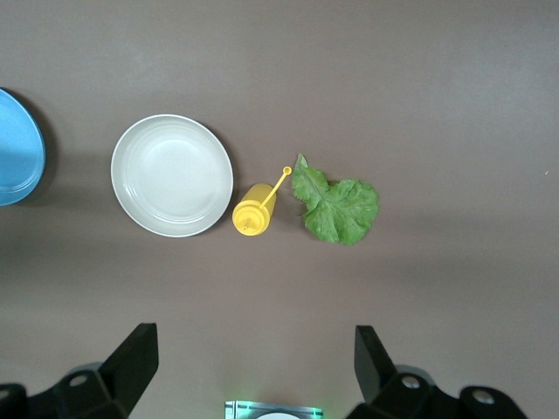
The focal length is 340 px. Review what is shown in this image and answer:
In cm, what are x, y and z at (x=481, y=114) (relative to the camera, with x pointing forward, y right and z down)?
(51.3, 30.6, -14.7)

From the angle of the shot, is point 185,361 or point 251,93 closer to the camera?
point 251,93

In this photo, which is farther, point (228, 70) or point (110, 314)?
point (110, 314)

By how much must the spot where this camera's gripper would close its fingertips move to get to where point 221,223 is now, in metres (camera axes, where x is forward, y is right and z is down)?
(0.414, -0.092, -0.039)

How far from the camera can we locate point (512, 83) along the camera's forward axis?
0.499 m

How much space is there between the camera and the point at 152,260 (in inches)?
23.67

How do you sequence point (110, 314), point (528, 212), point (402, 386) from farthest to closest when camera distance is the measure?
point (110, 314)
point (528, 212)
point (402, 386)

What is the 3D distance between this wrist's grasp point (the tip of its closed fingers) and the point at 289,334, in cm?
49.2

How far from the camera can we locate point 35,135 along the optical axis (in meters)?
0.541

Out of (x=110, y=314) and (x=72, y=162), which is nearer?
(x=72, y=162)

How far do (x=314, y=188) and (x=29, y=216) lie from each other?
1.644ft

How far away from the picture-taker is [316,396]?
0.657m

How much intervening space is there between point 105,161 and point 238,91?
0.252 m

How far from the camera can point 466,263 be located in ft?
1.880

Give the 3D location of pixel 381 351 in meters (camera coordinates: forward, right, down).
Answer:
(0.124, 0.037, 0.052)

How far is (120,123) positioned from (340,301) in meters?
0.478

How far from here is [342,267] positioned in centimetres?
58.7

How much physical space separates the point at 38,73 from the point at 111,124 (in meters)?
0.134

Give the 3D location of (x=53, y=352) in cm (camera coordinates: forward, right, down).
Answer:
(66.0, -44.9, 27.9)

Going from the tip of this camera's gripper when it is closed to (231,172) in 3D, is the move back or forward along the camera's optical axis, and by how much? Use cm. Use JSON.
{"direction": "forward", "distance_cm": 36.6}

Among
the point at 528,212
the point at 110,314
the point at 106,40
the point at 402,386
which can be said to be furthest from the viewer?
the point at 110,314

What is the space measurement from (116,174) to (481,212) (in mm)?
598

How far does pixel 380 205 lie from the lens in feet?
1.828

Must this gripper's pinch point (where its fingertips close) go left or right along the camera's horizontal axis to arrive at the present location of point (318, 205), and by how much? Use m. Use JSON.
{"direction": "right", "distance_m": 0.070}

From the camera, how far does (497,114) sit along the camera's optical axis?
0.512 metres

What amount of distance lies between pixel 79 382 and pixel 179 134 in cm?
47.4

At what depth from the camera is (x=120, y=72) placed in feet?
1.717
